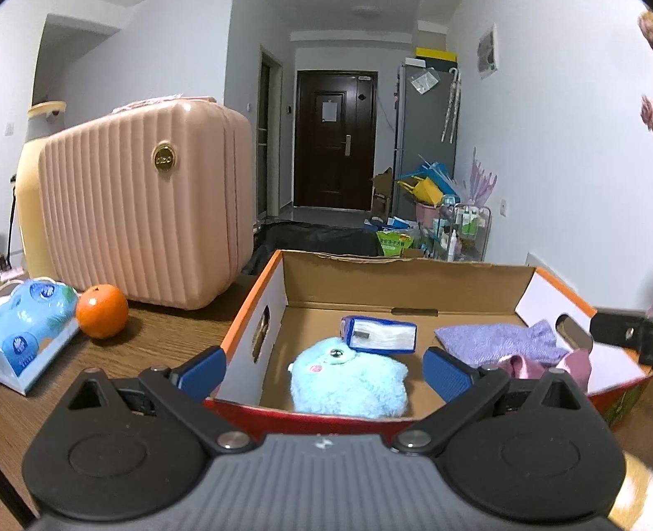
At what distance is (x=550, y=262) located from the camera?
1.010 metres

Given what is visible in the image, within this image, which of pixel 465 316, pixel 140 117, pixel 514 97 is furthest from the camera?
pixel 514 97

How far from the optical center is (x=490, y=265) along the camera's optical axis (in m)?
0.337

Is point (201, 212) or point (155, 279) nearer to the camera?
point (201, 212)

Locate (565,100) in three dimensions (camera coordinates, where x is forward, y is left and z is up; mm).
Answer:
(815, -940, 657)

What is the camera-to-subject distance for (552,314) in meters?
0.285

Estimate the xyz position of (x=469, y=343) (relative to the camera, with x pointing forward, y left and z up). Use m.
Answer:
(0.246, -0.126, -0.068)

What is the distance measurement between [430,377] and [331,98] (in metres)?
4.705

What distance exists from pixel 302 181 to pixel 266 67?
1.864 meters

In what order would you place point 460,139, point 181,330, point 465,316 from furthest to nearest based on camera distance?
point 460,139 → point 465,316 → point 181,330

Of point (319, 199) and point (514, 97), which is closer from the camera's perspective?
point (514, 97)

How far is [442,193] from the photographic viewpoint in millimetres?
2296

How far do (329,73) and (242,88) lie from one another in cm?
204.4

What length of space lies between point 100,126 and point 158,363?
0.862 feet

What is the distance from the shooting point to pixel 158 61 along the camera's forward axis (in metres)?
2.096

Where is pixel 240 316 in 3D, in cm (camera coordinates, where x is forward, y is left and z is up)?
(20.5, 5.9, -3.5)

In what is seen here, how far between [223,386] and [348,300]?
223mm

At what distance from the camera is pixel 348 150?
4376 mm

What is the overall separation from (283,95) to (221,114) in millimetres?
4015

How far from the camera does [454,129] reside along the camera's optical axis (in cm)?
245.8

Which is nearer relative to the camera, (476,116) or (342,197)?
(476,116)

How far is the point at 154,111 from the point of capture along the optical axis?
242 mm

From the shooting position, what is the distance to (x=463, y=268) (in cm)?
33.9
